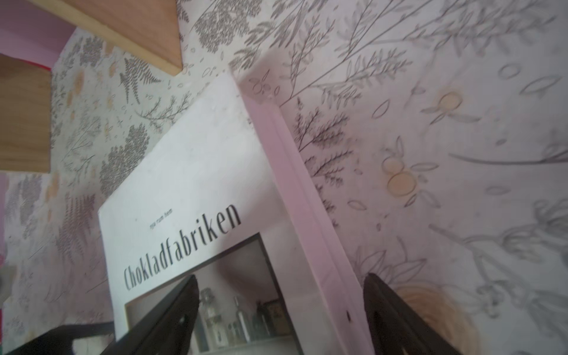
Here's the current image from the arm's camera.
| depth reading for the thick white book | 0.11 metres |
| TCP correction for the thick white book | 0.03 metres left, 0.02 metres up |
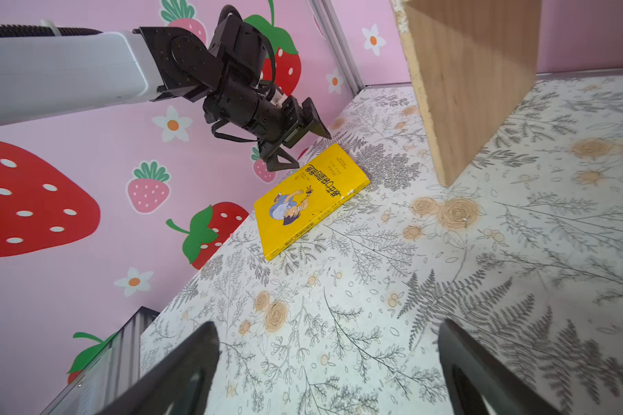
| depth reading for the yellow book | 0.41 metres |
